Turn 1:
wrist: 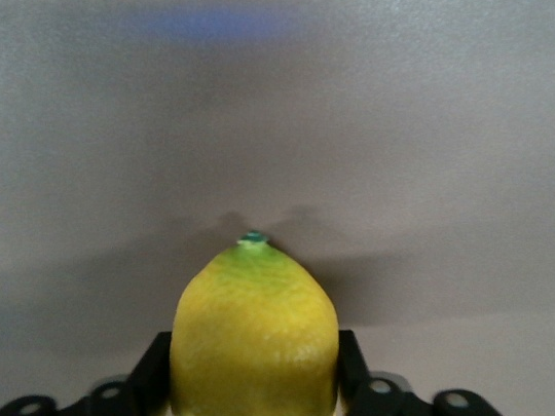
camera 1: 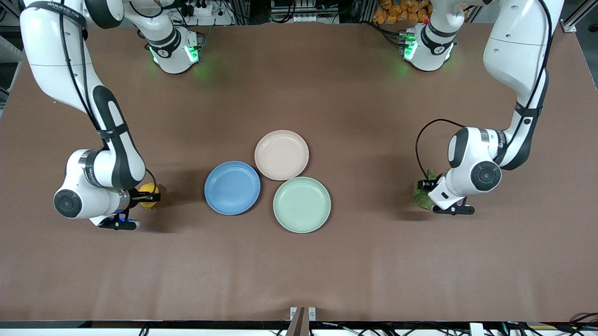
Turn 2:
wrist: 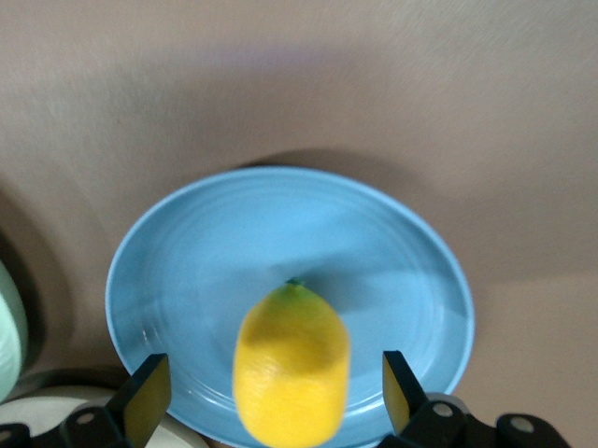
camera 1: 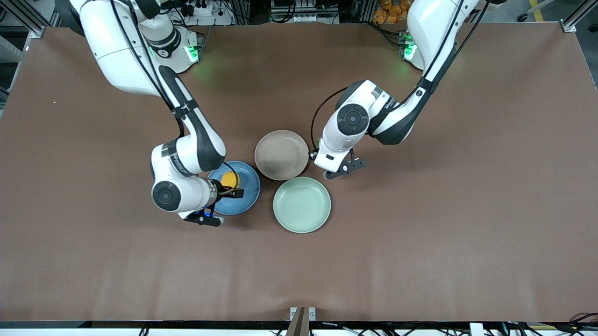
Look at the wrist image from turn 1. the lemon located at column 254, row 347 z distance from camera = 120 mm.
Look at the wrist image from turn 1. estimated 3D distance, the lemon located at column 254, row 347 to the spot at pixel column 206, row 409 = 24 mm.
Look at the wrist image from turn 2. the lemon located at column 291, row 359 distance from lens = 164 mm.
